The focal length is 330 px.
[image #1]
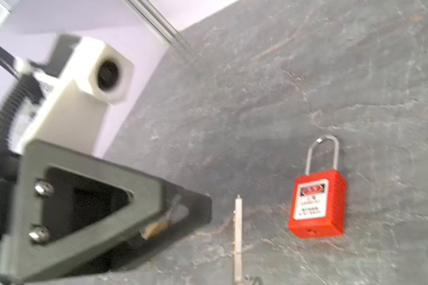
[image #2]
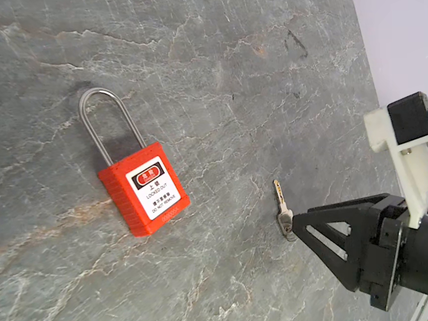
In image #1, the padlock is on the right.
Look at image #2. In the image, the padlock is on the left.
